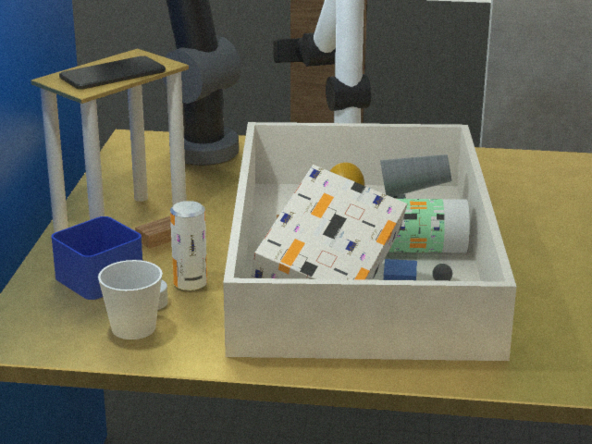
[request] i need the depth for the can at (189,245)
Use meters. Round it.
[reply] 1.8 m
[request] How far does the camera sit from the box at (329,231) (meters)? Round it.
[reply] 1.7 m
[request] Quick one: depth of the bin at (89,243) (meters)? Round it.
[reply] 1.9 m
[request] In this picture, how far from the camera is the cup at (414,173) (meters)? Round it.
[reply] 2.0 m
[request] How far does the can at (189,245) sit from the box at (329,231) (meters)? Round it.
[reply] 0.2 m
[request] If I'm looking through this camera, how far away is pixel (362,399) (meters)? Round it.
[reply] 1.6 m
